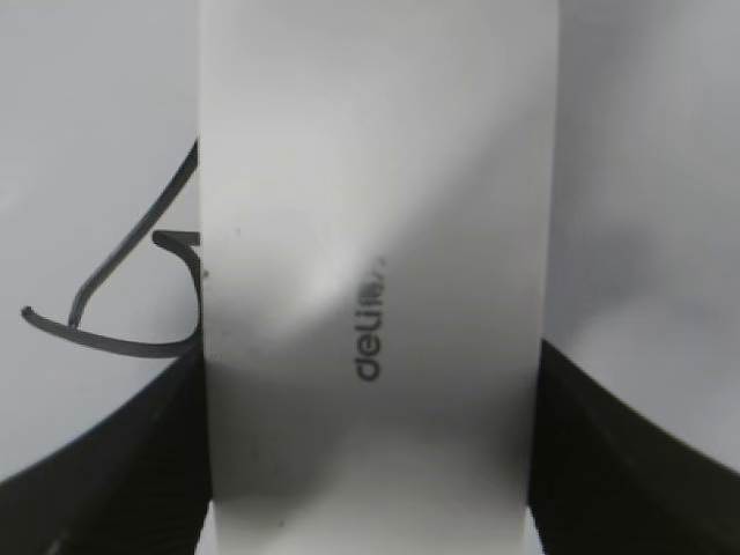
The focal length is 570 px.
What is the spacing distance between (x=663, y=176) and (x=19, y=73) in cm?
17.8

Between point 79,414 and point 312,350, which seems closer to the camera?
point 312,350

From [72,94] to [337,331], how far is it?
0.111 m

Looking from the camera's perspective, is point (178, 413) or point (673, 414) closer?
point (178, 413)

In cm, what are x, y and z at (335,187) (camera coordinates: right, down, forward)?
(-0.6, -1.2, 9.7)

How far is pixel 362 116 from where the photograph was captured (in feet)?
0.313

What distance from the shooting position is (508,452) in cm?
10.3

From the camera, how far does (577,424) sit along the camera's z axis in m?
0.084

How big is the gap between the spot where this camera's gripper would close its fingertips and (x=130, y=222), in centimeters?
8.3

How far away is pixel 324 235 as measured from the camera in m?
0.097

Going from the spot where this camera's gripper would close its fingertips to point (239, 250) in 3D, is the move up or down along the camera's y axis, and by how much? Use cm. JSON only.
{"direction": "up", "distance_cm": 2.7}

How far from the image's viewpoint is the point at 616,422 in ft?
0.273

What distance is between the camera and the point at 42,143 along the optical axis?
15.7cm

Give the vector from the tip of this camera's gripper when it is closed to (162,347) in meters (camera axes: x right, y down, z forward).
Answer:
(-0.057, 0.000, 0.038)

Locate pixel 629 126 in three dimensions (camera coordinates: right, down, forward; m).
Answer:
(0.070, -0.036, 0.156)

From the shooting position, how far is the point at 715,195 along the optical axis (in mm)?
157

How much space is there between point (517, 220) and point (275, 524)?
70mm

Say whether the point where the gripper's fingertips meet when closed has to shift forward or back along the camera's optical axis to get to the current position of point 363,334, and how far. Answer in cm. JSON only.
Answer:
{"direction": "back", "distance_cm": 2.1}

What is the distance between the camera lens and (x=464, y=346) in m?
0.100

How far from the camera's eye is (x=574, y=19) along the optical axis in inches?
6.11

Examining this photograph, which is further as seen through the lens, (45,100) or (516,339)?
(45,100)

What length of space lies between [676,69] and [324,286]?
4.78 inches

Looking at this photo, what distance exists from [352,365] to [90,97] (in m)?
0.111

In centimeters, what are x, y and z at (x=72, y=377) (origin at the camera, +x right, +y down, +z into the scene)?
(-8.4, 3.4, 16.0)
